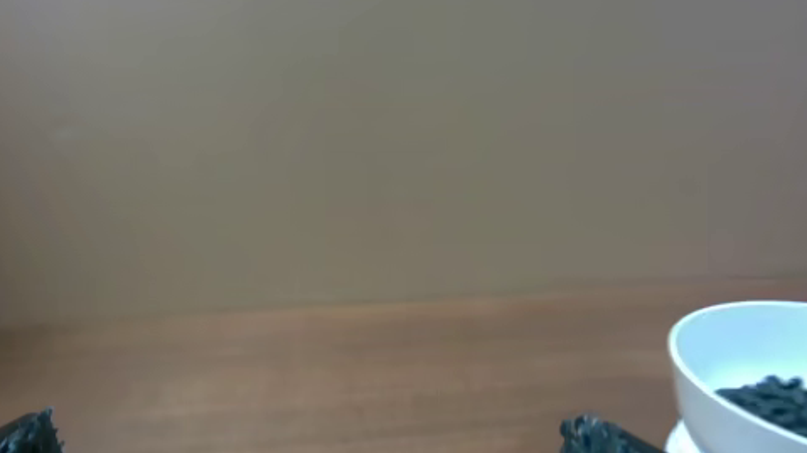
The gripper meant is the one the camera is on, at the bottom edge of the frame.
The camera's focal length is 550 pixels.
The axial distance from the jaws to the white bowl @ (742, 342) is 23.7 centimetres.
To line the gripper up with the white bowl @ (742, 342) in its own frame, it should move 28.6 centimetres to the right and 14.8 centimetres down.
